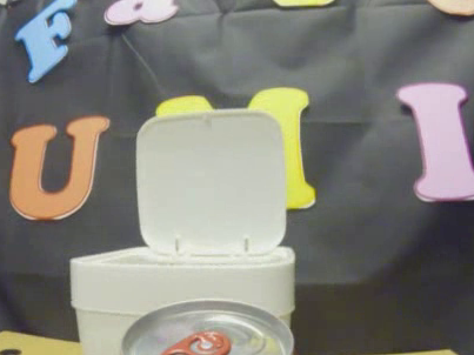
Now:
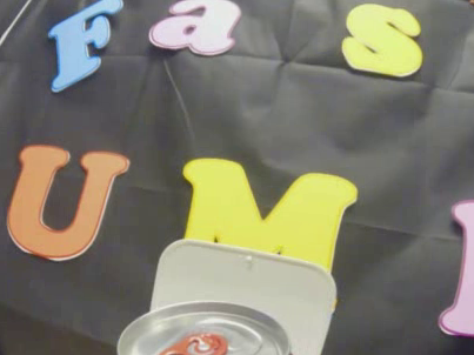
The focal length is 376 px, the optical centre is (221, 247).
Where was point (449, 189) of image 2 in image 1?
[391, 81]
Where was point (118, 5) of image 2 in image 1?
[72, 1]
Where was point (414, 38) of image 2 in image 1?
out of view
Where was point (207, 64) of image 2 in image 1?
[159, 28]
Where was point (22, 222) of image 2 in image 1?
[24, 194]
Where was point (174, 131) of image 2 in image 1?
[143, 86]
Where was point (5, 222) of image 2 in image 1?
[8, 199]
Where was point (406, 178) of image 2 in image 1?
[350, 79]
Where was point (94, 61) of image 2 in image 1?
[61, 50]
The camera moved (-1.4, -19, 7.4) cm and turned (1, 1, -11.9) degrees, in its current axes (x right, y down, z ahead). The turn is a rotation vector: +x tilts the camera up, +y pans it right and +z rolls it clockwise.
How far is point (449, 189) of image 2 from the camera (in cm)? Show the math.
In image 1: (391, 81)
Lens distortion: too large to triangulate
Depth by eye ≈ 65.4 cm
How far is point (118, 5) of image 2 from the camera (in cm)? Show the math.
In image 1: (72, 1)
Lens distortion: too large to triangulate
Depth by eye ≈ 86.5 cm
